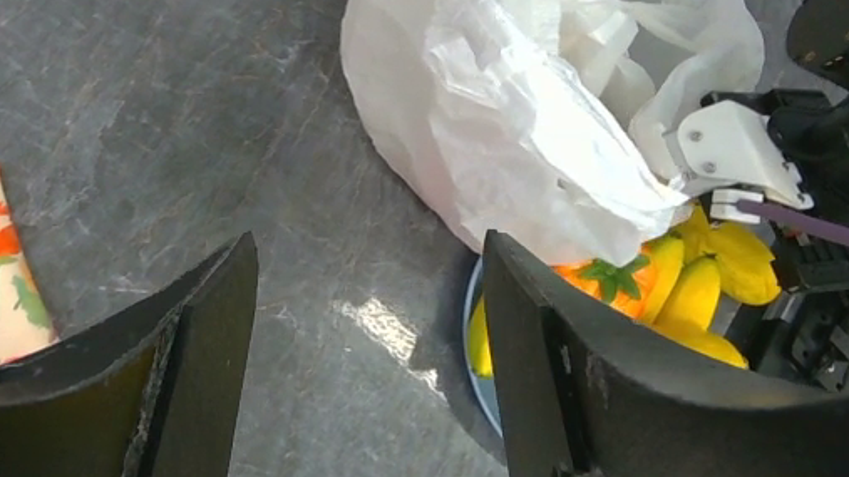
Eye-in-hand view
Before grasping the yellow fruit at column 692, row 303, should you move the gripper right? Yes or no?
yes
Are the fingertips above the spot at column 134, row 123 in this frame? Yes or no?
No.
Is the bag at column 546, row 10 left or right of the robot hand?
The bag at column 546, row 10? right.
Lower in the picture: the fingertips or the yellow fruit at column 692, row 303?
In the picture, the yellow fruit at column 692, row 303 appears lower than the fingertips.
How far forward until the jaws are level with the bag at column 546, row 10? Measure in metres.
About 0.181 metres.
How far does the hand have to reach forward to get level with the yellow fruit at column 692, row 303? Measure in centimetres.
I'd say 12.8 centimetres.
